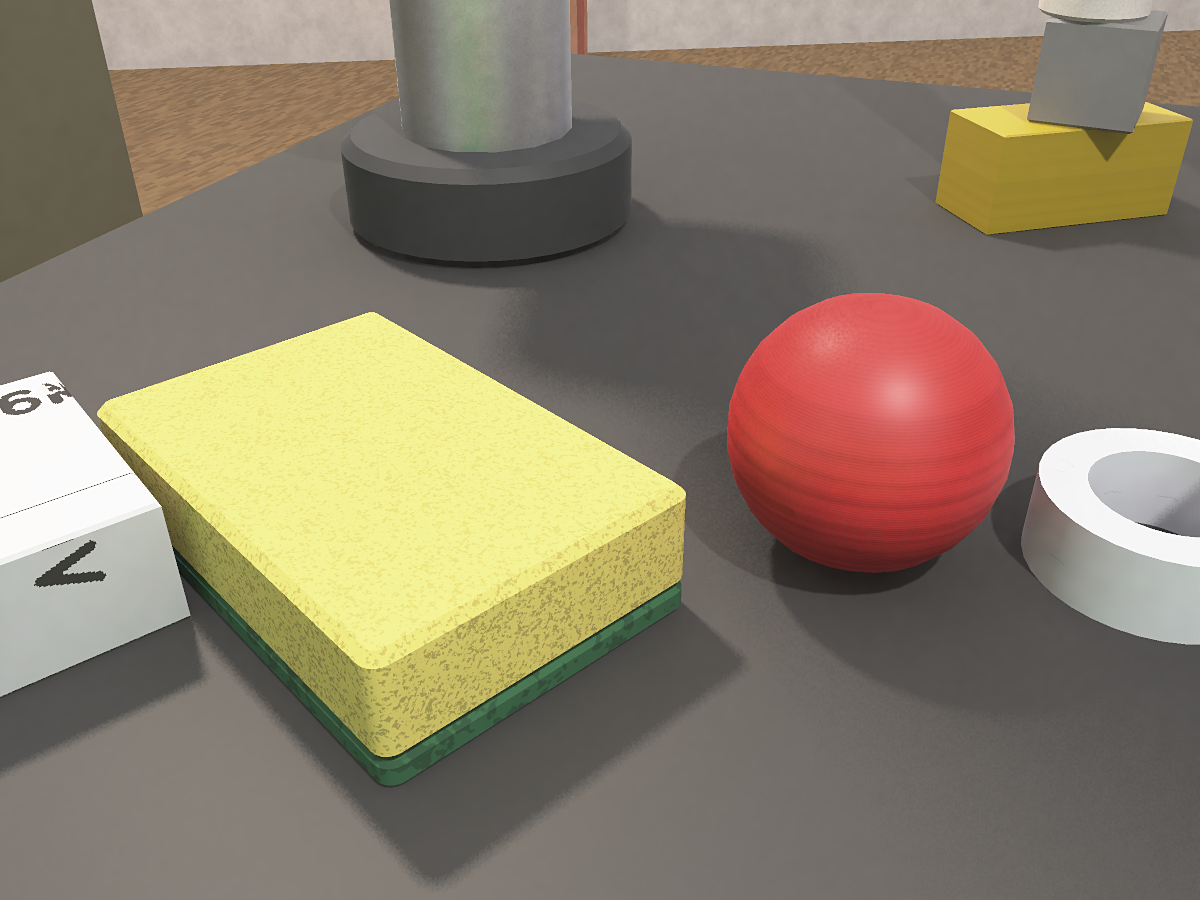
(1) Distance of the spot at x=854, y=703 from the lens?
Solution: The estimated depth of the spot at x=854, y=703 from the camera is 202 mm.
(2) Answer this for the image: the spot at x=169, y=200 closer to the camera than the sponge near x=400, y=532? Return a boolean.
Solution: false
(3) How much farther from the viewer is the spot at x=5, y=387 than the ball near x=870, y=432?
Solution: Compared with the ball near x=870, y=432, the spot at x=5, y=387 is farther from the lens by 48 mm.
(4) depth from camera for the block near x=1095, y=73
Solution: Looking through the camera, the block near x=1095, y=73 is about 379 mm away.
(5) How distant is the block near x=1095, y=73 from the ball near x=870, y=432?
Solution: Between the ball near x=870, y=432 and the block near x=1095, y=73, the distance is 253 mm.
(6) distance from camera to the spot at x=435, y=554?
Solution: The range from the camera to the spot at x=435, y=554 is 192 mm.
